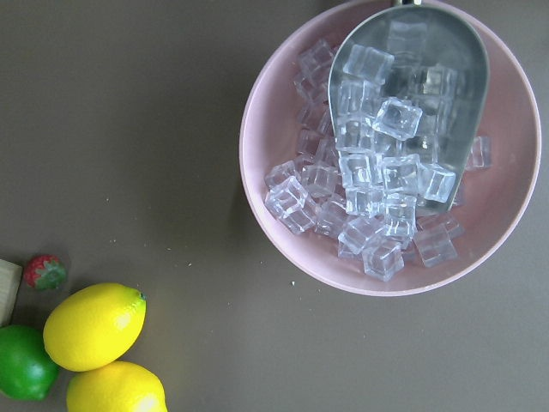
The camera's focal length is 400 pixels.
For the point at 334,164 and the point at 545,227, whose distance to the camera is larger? The point at 545,227
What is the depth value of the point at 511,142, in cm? Approximately 28.3 cm
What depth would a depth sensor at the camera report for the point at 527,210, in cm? Approximately 35.8 cm
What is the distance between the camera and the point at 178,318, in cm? Approximately 37.3 cm
